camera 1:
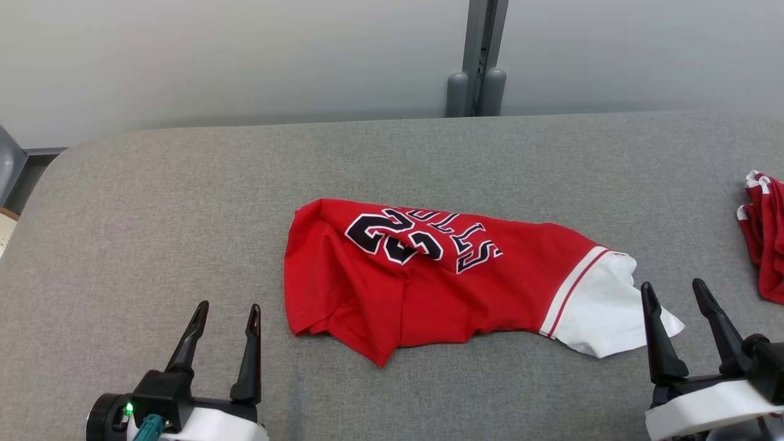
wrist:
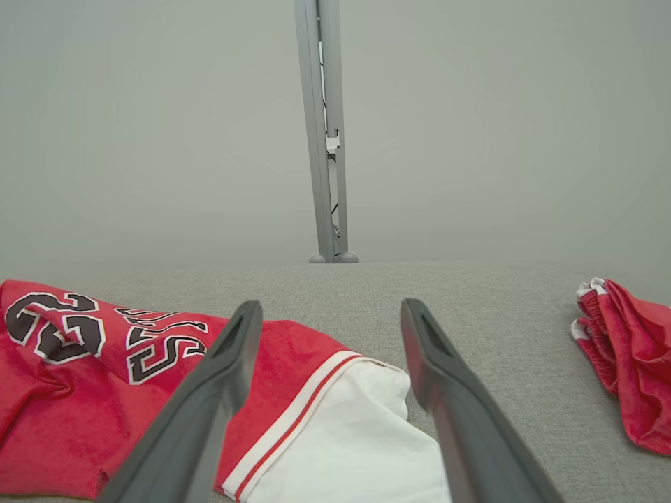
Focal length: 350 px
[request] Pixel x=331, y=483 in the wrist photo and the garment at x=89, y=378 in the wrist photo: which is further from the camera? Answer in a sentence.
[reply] Of pixel x=331, y=483 in the wrist photo and the garment at x=89, y=378 in the wrist photo, the camera is farther from the garment at x=89, y=378 in the wrist photo.
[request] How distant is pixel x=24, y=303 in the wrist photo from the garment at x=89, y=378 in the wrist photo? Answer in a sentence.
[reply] The 3D distance between the garment at x=89, y=378 in the wrist photo and pixel x=24, y=303 in the wrist photo comes to 87 mm.
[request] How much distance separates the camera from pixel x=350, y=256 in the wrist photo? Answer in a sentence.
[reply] In camera coordinates, pixel x=350, y=256 in the wrist photo has a depth of 787 mm.
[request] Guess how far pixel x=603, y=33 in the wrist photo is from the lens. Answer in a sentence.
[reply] Pixel x=603, y=33 in the wrist photo has a depth from the camera of 577 mm.
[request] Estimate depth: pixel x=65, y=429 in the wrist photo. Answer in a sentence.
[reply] The distance between the lens and pixel x=65, y=429 in the wrist photo is 221 mm.
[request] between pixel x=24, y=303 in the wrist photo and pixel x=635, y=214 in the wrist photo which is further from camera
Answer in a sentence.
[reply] Of pixel x=24, y=303 in the wrist photo and pixel x=635, y=214 in the wrist photo, the one with the larger depth is pixel x=635, y=214 in the wrist photo.
